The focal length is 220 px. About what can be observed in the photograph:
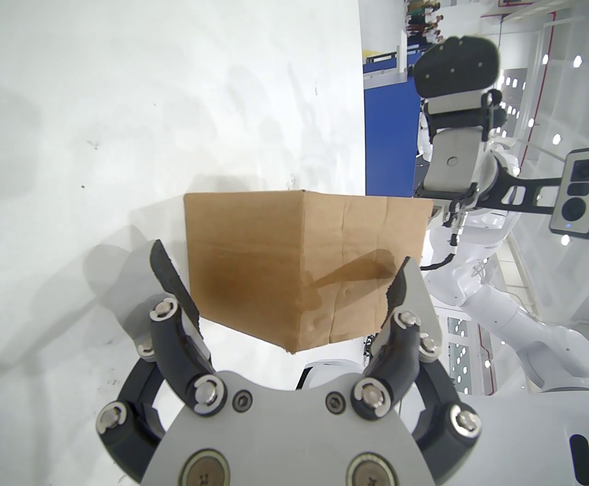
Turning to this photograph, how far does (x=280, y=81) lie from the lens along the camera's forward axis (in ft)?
0.688

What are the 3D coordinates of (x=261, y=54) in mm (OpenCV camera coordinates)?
(-22, -167, 181)

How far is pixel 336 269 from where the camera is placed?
10.7 centimetres

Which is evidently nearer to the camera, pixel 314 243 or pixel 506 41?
pixel 314 243

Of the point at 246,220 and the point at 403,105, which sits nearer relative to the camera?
the point at 246,220

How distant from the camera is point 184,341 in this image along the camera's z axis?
0.226ft

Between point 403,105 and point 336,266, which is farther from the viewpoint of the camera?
point 403,105

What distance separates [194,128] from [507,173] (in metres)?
0.303

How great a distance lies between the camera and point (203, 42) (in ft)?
0.431

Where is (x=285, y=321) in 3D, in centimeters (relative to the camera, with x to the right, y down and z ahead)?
(-0.1, 3.5, 10.4)

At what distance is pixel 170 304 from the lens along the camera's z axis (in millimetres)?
78

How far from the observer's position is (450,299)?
48.1cm

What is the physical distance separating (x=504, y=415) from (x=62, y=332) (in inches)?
23.11

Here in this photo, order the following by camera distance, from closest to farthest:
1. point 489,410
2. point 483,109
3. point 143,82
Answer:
point 143,82
point 483,109
point 489,410

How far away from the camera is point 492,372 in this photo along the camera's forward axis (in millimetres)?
4921

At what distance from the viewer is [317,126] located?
0.296 m

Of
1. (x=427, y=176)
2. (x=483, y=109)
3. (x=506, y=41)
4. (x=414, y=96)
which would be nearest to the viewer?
(x=483, y=109)

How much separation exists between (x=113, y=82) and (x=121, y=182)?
1.80 inches

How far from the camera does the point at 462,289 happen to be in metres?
0.450

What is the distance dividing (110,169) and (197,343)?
9.1cm

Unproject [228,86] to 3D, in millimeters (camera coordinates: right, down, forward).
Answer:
(-42, -118, 155)

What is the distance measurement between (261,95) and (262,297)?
0.178 m

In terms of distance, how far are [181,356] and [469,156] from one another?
24.9cm
